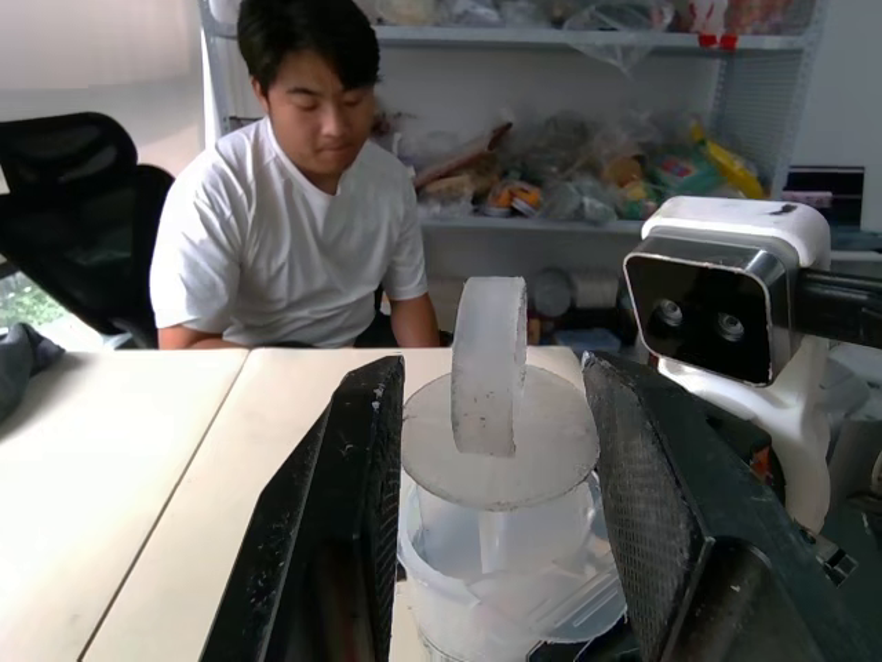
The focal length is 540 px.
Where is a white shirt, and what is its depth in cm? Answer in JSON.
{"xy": [265, 258], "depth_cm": 88.0}
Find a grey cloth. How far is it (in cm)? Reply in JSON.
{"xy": [29, 352], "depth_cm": 54.2}
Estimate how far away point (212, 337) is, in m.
0.847
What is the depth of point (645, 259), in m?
0.149
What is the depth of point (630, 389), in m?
0.082
